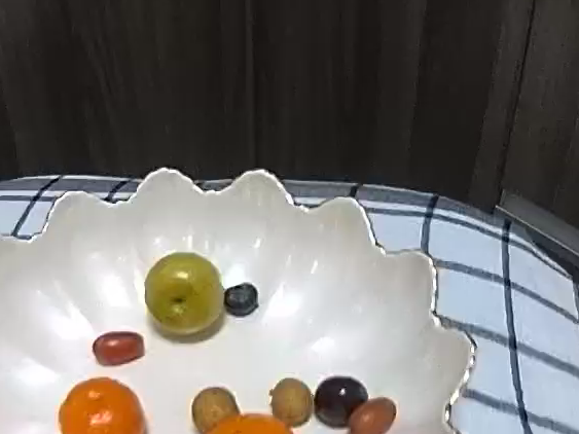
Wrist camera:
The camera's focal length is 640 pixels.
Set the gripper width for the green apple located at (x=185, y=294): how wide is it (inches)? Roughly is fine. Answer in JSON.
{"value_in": 2}
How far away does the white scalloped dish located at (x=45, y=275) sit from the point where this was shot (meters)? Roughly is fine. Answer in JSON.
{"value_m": 0.38}
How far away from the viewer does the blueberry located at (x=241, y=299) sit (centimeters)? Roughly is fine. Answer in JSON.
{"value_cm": 39}
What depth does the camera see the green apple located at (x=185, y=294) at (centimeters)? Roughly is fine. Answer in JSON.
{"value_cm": 36}
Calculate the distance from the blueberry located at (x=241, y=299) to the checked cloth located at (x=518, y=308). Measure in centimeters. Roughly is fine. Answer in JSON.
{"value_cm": 18}
